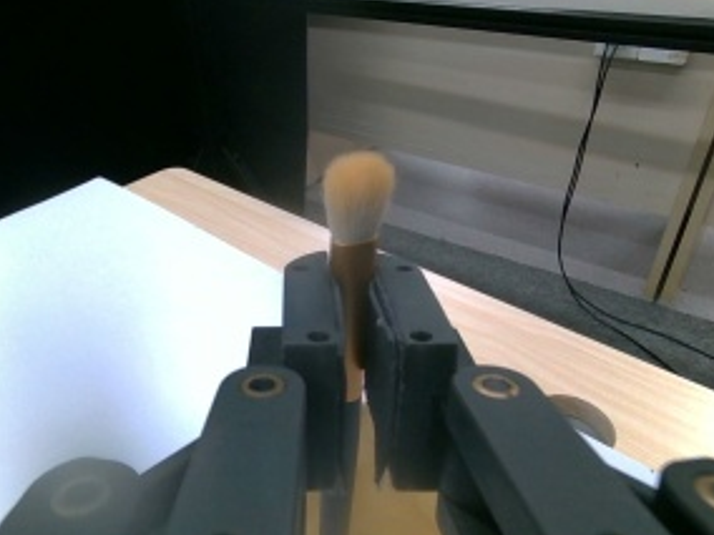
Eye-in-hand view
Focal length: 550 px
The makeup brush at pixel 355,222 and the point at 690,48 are 0.92 m apart.
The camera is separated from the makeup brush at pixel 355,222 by 0.09 m.
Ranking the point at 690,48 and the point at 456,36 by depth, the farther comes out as the point at 456,36.
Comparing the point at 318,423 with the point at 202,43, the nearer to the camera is the point at 318,423.
